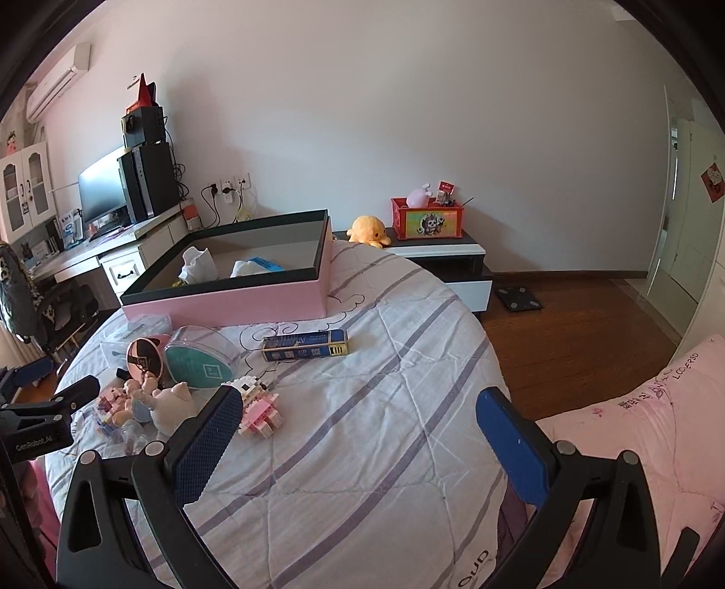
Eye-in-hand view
I'm trying to figure out if the surface at (464,274) or the surface at (420,461) is closer to the camera. Which?
the surface at (420,461)
From the camera, how far is the surface at (588,367)?
1.00 m
dist the surface at (534,162) to the surface at (420,461)?
1.77 m
Need depth of the surface at (389,234) from the camera.
1.34 m
How far is the surface at (525,192) from me, looking through this camera?
1.34 m
Between the surface at (257,306) and the surface at (534,162), which is at greater depth?
the surface at (534,162)
Quick check: how far is the surface at (389,234) from the surface at (525,192)?
0.91 m
